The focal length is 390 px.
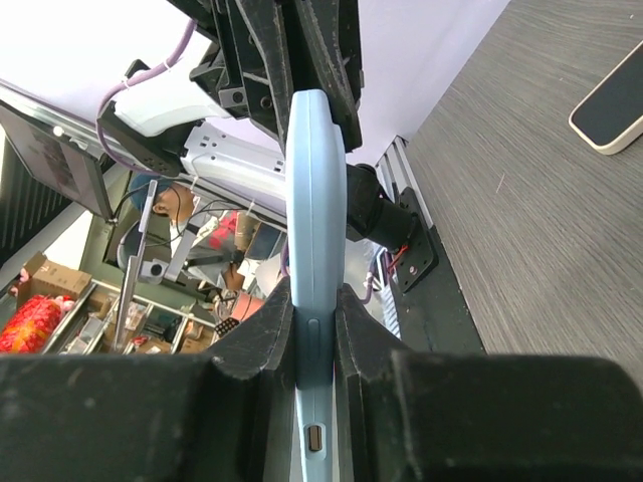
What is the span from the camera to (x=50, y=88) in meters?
0.76

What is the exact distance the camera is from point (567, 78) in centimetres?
41.1

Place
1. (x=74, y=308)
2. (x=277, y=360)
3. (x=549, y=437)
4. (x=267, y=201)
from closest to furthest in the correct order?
(x=549, y=437) → (x=277, y=360) → (x=267, y=201) → (x=74, y=308)

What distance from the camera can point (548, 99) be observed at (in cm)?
42.4

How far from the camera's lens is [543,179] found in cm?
38.1

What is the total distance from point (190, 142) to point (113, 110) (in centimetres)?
9.4

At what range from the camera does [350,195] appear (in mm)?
502

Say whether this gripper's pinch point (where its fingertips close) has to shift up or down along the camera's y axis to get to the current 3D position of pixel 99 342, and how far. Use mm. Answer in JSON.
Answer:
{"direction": "down", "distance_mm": 944}

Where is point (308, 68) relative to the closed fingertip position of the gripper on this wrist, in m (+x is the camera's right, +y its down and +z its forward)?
(-0.003, -0.084, 0.002)

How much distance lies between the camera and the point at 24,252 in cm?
396.7

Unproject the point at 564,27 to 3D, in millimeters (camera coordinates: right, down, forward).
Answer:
(280, -248, 452)

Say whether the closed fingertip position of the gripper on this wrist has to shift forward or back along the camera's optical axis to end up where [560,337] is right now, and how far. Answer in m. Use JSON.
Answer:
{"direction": "forward", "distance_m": 0.144}

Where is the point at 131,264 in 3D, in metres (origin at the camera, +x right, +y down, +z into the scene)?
(-0.334, 0.042, 0.682)

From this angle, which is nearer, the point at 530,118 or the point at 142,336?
the point at 530,118

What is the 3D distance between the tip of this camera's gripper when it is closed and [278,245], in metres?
0.80

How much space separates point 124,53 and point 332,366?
80.4cm

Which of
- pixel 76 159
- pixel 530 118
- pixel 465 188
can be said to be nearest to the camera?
pixel 530 118

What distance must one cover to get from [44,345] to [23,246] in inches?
48.27

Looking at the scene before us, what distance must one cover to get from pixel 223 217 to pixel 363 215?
0.54m

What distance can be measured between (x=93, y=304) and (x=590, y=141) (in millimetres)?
4458

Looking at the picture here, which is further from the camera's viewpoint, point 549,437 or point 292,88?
point 292,88

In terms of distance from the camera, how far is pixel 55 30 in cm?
69.3

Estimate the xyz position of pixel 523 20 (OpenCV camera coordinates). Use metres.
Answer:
(0.281, -0.308, 0.544)

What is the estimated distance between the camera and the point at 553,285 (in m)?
0.32

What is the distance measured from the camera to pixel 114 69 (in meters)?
0.73

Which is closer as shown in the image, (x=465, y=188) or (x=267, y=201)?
(x=465, y=188)

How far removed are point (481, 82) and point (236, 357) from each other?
0.62m
